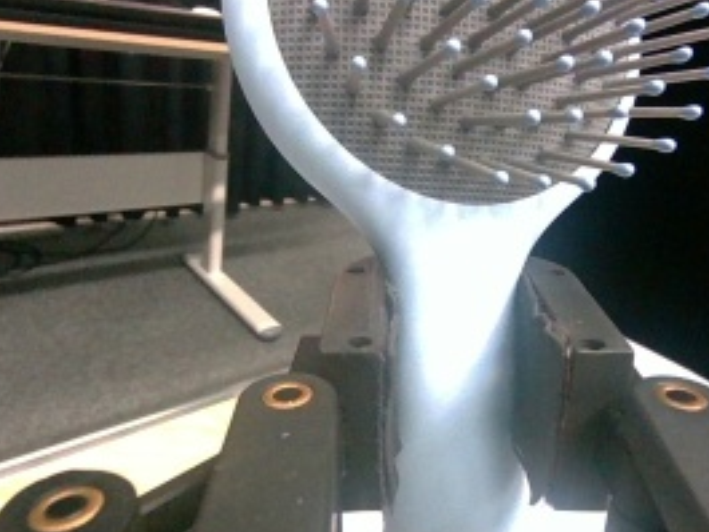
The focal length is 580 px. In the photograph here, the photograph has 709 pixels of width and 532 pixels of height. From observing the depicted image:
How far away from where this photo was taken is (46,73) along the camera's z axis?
4.831ft

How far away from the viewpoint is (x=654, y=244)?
0.886 metres

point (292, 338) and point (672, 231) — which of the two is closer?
point (672, 231)

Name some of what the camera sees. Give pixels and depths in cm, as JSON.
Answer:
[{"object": "narrow handle", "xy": [450, 407], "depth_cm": 8.9}]

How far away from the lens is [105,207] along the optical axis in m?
1.580

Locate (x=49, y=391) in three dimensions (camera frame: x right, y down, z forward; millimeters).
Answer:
(-659, 274, 1297)

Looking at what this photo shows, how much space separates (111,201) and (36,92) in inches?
11.98

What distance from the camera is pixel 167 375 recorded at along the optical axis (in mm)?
1402

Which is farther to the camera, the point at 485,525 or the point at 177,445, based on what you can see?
the point at 177,445

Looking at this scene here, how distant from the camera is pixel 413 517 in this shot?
0.093m

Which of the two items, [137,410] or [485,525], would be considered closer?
[485,525]

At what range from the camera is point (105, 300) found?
165.2 centimetres

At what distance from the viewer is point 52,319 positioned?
1.532 m

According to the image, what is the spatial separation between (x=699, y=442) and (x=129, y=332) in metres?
1.602

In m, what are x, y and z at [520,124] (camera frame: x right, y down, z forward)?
(0.024, -0.020, 0.082)

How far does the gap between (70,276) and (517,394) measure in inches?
72.62

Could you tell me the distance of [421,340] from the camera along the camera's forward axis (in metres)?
0.088
